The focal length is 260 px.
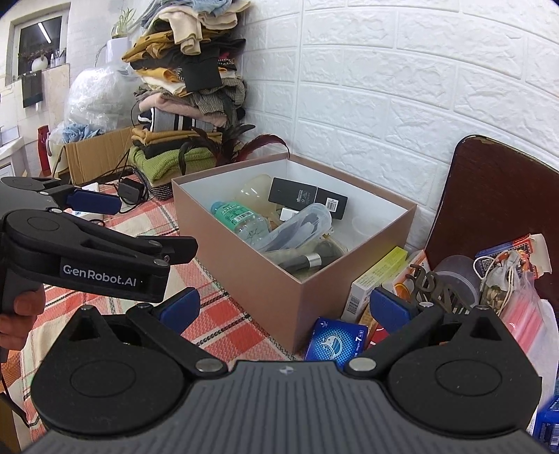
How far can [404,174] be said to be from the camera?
37.2 cm

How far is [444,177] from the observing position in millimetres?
323

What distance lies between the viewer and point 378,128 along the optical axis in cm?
37.7

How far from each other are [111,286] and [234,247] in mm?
190

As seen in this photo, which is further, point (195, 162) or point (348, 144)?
point (195, 162)

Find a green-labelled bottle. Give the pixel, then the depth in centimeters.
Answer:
[238,217], 37.6 centimeters

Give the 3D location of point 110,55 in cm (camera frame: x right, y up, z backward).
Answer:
(-105.4, 101.8, -103.0)

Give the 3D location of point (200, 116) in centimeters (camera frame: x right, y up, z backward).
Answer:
(-20.4, 25.8, -55.3)

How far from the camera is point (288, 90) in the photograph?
0.48 metres

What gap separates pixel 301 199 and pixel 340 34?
29.8 centimetres

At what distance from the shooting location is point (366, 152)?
0.41 m

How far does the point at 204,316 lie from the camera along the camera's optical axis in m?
0.32

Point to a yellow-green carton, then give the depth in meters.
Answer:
(379,276), 0.305 meters

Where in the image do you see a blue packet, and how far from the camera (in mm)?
(335, 341), 248 mm

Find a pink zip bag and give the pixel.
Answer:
(524, 314)

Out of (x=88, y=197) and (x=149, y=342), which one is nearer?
(x=149, y=342)

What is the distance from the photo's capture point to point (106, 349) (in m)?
0.05

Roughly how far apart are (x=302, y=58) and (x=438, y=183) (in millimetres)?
339

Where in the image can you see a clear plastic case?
(300, 227)

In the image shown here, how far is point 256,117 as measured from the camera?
588mm

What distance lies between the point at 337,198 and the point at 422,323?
38.5cm

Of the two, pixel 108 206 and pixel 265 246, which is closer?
pixel 108 206
